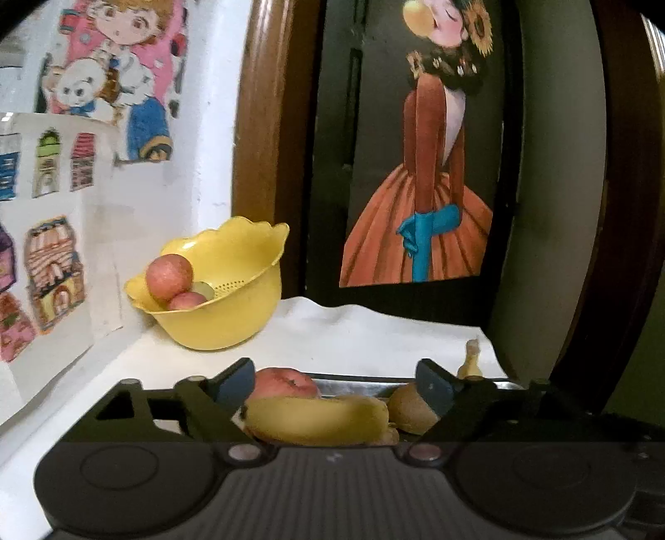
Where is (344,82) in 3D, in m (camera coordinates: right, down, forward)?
(0.021, -0.495, 0.618)

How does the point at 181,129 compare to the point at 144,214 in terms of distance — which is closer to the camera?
the point at 144,214

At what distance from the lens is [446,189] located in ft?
2.81

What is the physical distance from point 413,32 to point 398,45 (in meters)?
0.08

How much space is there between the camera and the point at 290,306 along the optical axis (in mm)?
492

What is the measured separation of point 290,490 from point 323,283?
2.493ft

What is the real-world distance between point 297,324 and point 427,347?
0.19 m

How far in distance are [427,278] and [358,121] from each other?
52.5cm

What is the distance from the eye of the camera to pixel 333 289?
2.706 feet

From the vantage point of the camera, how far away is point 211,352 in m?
0.36

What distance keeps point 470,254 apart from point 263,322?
0.86m

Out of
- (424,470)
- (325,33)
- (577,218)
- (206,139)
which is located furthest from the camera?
(577,218)

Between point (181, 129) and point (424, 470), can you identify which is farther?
point (181, 129)

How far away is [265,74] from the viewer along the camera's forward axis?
40.8 centimetres

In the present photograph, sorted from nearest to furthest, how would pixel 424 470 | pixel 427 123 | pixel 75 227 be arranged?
pixel 424 470, pixel 75 227, pixel 427 123

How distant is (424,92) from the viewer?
70.8cm

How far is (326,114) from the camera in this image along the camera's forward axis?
0.63m

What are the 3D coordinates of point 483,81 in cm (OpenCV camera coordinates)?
(49.5, -69.8, 77.3)

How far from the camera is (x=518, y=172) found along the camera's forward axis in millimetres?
1248

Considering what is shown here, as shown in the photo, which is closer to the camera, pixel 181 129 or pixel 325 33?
pixel 181 129

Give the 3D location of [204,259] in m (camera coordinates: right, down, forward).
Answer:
(-0.198, -0.044, 0.432)

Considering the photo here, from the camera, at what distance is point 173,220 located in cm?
42.8

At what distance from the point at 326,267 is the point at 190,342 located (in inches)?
19.50
